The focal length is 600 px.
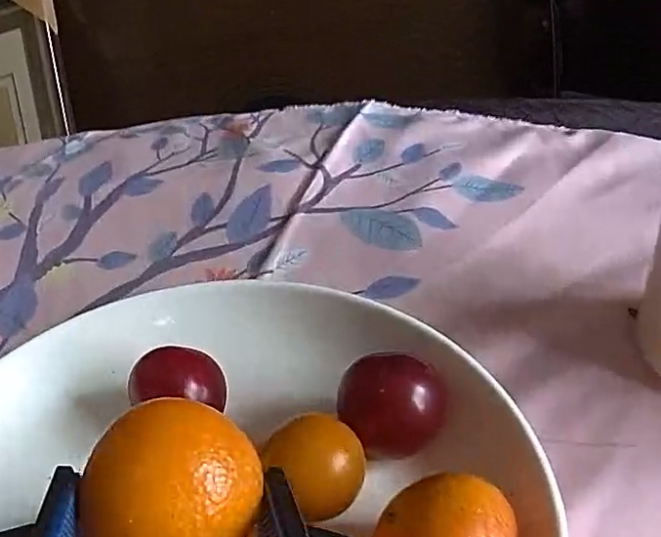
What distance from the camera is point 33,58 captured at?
970 millimetres

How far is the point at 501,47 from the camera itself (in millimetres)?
953

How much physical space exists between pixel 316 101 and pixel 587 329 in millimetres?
849

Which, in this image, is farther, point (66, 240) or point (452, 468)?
point (66, 240)

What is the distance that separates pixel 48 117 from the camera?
101.7 centimetres

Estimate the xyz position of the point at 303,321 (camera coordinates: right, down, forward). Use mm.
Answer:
(-12, 23, 261)

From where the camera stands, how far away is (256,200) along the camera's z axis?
1.231ft

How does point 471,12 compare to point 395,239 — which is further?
point 471,12

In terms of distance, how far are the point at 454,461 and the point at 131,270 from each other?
224 mm

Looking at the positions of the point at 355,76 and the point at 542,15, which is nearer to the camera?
the point at 542,15

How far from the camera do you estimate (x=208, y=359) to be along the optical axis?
231 mm

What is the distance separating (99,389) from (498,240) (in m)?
0.23

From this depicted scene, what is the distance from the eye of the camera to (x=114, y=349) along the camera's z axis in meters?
0.26

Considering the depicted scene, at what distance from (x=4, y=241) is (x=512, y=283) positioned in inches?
13.20

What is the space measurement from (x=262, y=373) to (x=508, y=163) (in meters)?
0.23

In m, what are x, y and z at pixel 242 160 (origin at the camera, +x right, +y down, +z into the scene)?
(-0.059, -0.075, 0.413)

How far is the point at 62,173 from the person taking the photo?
44.7cm

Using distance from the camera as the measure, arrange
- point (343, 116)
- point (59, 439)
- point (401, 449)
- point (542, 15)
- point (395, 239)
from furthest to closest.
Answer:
point (542, 15), point (343, 116), point (395, 239), point (59, 439), point (401, 449)

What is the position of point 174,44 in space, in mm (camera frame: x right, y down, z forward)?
(-260, -408, 1007)

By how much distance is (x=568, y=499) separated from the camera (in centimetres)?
20.9

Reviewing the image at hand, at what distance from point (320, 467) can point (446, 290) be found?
0.472 ft

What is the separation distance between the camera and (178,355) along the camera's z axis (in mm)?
227

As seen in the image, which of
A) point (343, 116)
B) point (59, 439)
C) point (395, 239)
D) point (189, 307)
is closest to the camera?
point (59, 439)
